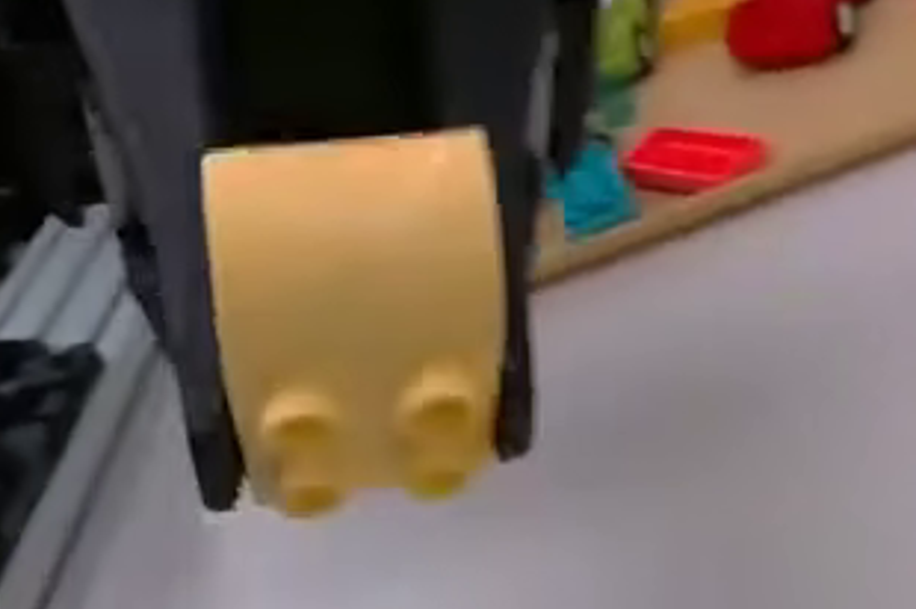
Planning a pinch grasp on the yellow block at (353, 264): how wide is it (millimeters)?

Roughly 30 mm.

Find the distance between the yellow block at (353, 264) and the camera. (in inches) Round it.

Roughly 5 in.

